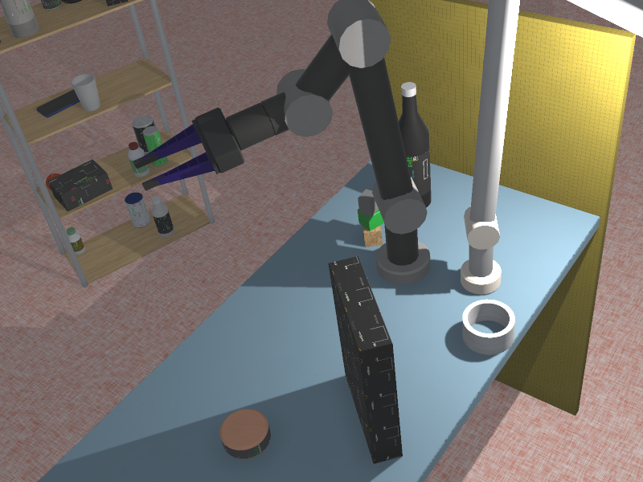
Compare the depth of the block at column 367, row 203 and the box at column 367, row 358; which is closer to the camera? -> box
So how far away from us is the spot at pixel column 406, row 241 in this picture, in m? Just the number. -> 1.61
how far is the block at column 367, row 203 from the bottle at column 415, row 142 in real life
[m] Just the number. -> 0.17
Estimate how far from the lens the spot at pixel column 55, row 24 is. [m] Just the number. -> 2.34
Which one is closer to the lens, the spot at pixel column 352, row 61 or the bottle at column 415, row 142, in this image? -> spot at pixel column 352, row 61
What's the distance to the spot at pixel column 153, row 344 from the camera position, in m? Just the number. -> 2.58
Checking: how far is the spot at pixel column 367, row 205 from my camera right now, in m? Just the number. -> 1.69
